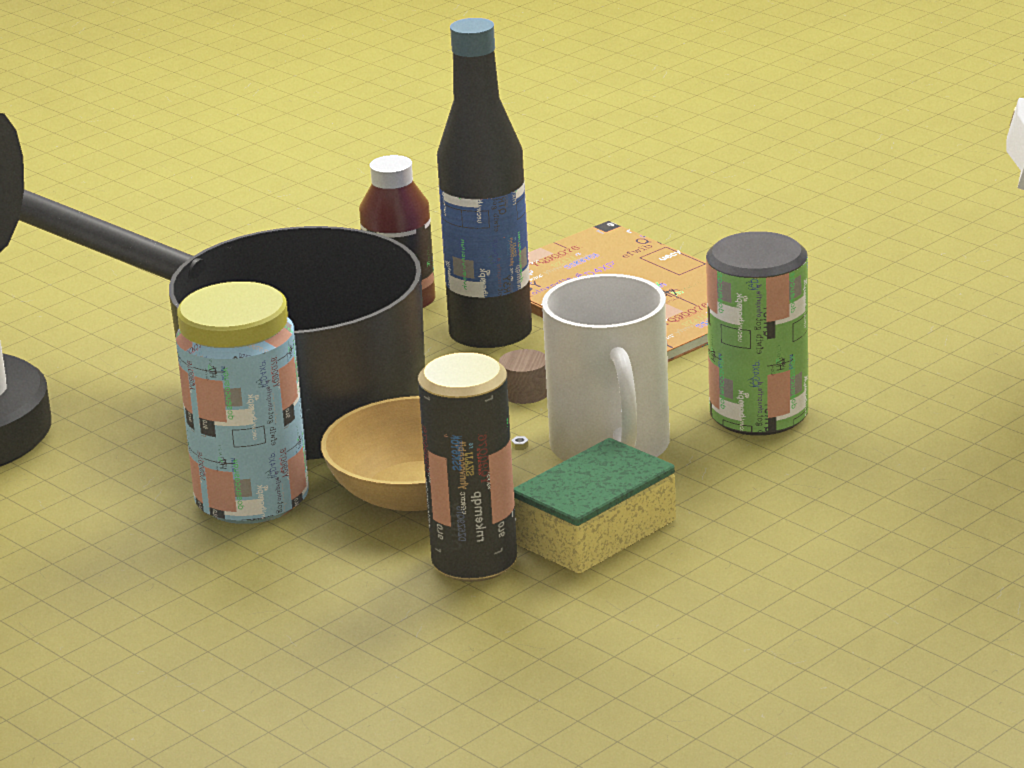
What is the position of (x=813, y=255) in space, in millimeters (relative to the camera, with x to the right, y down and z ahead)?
(225, -96, 2167)

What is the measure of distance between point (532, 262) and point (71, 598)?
0.524 m

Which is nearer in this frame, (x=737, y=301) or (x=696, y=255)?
(x=737, y=301)

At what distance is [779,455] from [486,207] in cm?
27.9

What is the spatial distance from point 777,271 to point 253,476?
1.181 feet

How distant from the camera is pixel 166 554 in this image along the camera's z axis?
1822 mm

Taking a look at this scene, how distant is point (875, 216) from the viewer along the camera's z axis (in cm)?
222.4

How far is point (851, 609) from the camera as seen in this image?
1.723 meters

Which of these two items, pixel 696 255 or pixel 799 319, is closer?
pixel 799 319

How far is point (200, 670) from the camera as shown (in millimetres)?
1700

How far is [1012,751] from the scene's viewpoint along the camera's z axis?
1.585m

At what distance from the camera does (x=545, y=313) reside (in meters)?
1.870

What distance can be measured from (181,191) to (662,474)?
2.226ft

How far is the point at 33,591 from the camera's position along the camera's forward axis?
1.790 m

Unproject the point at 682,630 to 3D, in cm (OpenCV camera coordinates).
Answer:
(10.1, 14.5, 171.2)

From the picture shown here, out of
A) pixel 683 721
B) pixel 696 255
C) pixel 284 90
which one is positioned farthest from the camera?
pixel 284 90

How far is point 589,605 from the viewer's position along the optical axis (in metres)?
1.742
